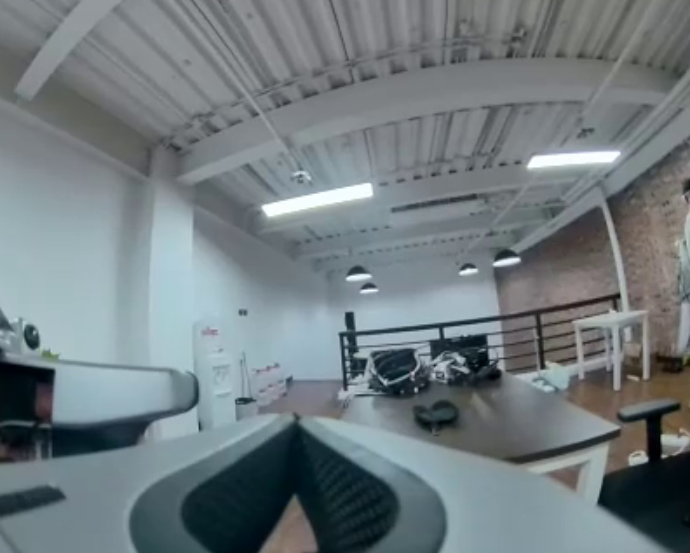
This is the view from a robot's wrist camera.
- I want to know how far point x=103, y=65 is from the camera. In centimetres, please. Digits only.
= 107.3
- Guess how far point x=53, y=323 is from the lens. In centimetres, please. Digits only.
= 109.7
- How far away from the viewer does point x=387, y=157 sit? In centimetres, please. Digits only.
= 306.8
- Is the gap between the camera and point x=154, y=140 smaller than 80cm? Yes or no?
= no
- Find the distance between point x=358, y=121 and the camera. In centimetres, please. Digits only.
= 191.0
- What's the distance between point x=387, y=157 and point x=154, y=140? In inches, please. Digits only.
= 102.2
